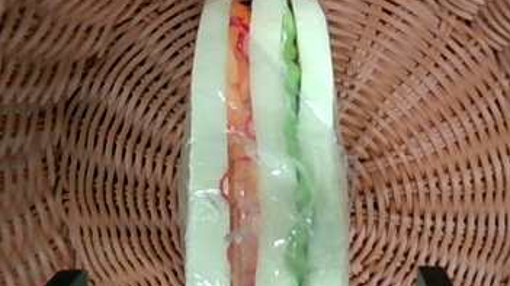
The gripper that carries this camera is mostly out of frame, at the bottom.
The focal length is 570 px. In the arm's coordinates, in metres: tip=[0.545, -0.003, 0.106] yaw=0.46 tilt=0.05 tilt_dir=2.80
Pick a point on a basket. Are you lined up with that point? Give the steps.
Basket: pixel (507, 135)
Going straight down, the gripper lands at: (287, 273)
Error right in the image ≈ 0.087 m
Error up in the image ≈ 0.022 m
Image right, in the arm's axes = (cos(yaw), sin(yaw)) = (cos(0.46), sin(0.46)) = (0.896, 0.444)
Image up, in the arm's axes = (-sin(yaw), cos(yaw)) = (-0.444, 0.896)
Move = error right * image right + error up * image up = 0.087 * (0.896, 0.444) + 0.022 * (-0.444, 0.896) = (0.068, 0.058) m
New position = tip + move = (0.545, -0.003) + (0.068, 0.058) = (0.613, 0.055) m
Length of the move = sqrt(0.068^2 + 0.058^2) = 0.089 m
Lined up (within 0.02 m)? 0.089 >= 0.02, so no
